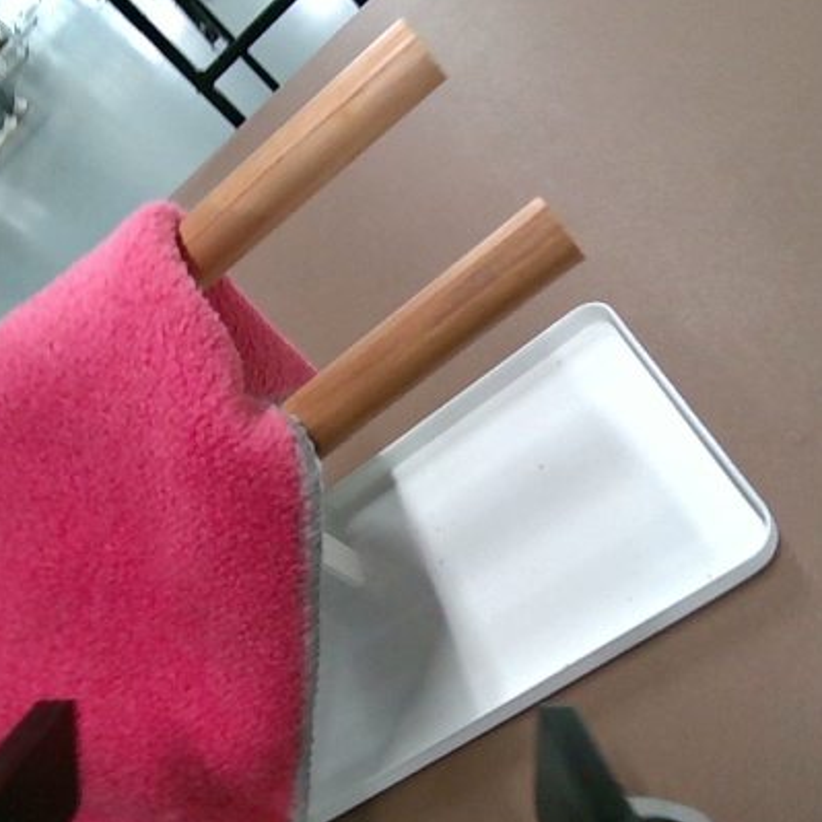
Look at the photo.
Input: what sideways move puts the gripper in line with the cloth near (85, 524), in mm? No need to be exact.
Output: left: 49
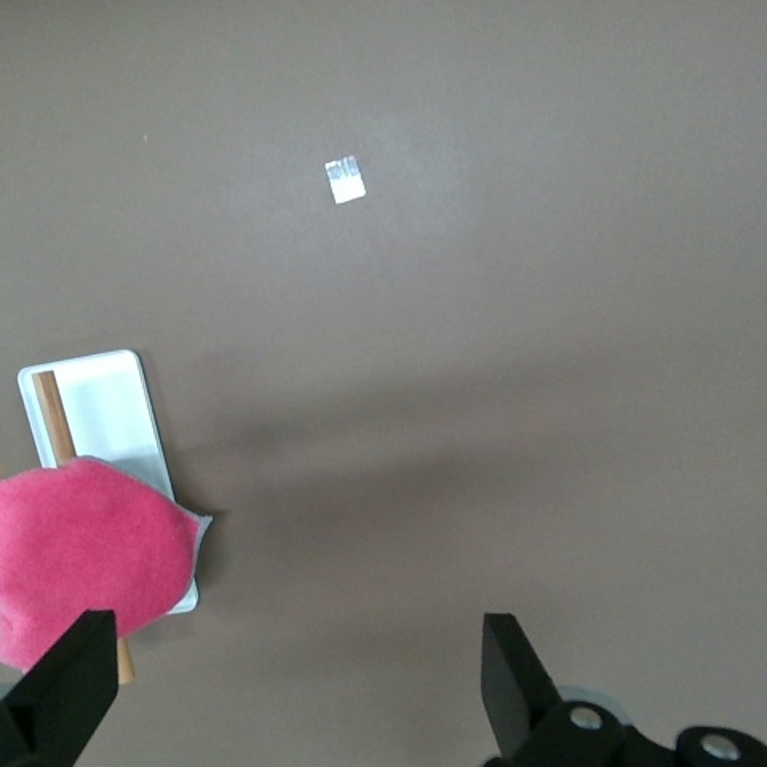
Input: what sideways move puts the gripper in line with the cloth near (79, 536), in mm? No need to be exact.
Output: left: 177
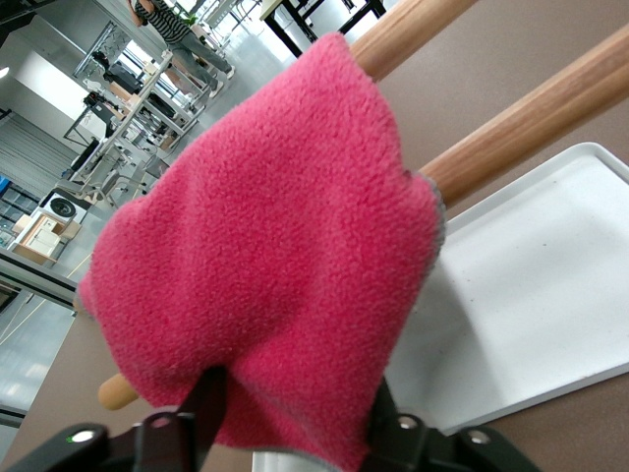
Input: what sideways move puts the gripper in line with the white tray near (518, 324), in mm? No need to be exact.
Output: right: 102
